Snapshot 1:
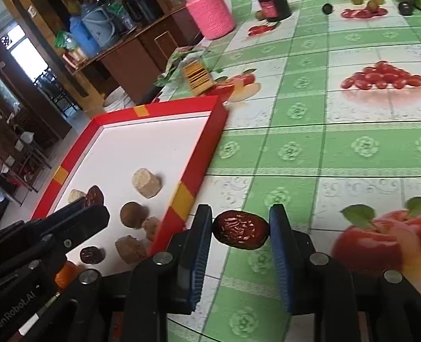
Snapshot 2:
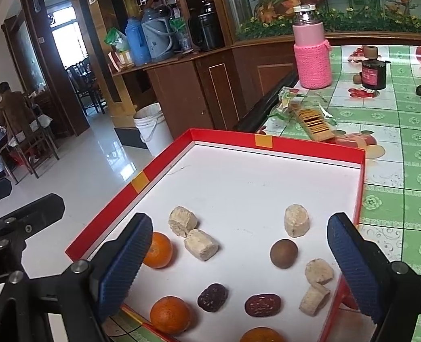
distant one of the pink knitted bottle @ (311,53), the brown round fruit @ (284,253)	the pink knitted bottle
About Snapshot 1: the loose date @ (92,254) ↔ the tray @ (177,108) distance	20cm
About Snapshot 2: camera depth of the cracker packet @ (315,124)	36cm
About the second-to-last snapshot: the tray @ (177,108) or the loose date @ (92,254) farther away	the tray
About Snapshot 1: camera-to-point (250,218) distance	12cm
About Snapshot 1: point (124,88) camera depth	168cm
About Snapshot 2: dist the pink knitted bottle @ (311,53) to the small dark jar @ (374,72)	14cm
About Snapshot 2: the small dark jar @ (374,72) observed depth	40cm
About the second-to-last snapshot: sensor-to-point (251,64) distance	34cm
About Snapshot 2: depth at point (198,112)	160cm
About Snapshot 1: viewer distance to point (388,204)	14cm
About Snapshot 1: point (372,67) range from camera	22cm
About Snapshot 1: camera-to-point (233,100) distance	30cm
